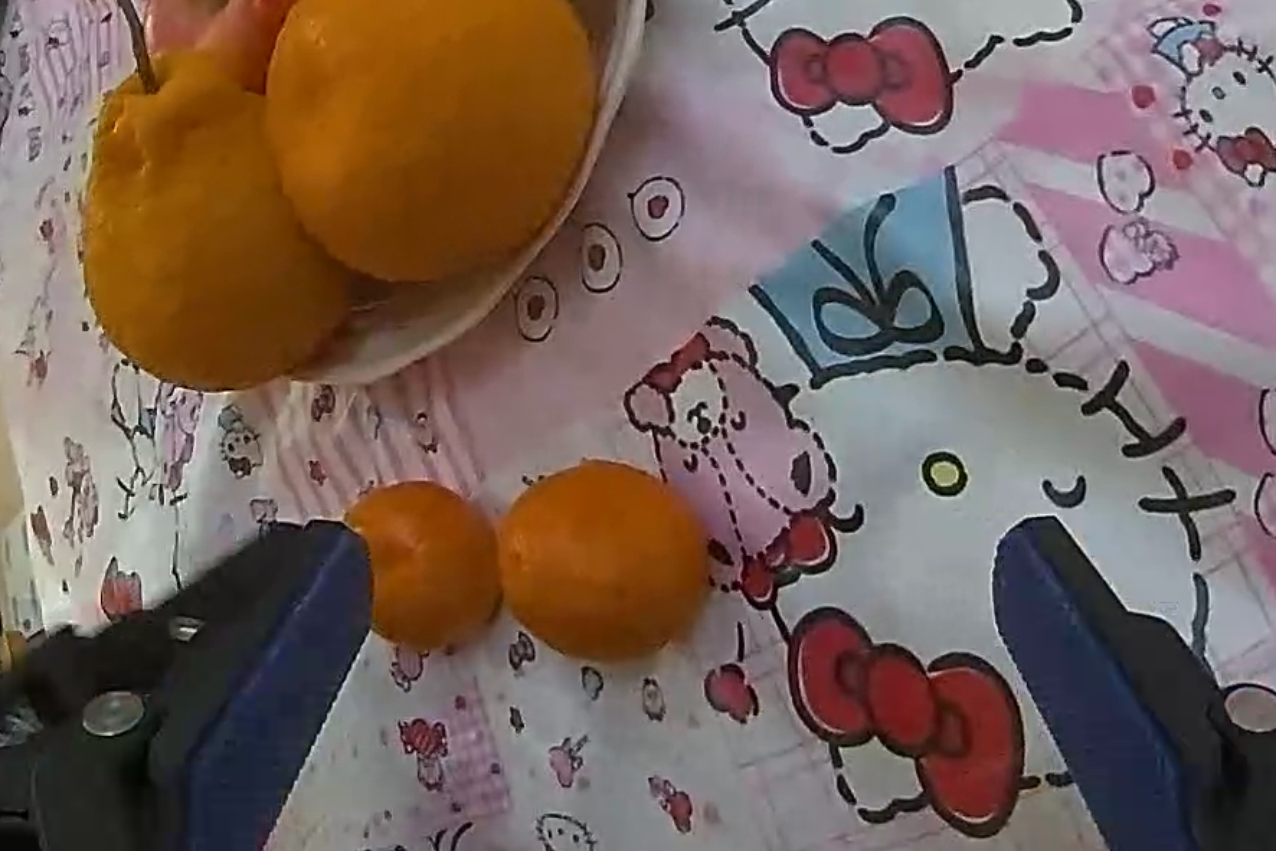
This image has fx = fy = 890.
Taking the white plate at pixel [409, 318] as the fixed target, in which direction, right or left, must the orange at pixel [601, 553] travel within the frame? Return JSON. Answer: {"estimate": "left"}
If the fingers spread to 2.1cm, is the orange at pixel [601, 553] too wide for them? Return JSON. Answer: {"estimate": true}
To land on the white plate at pixel [409, 318], should the orange at pixel [601, 553] move up or down on screen? Return JSON. Answer: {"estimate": "up"}
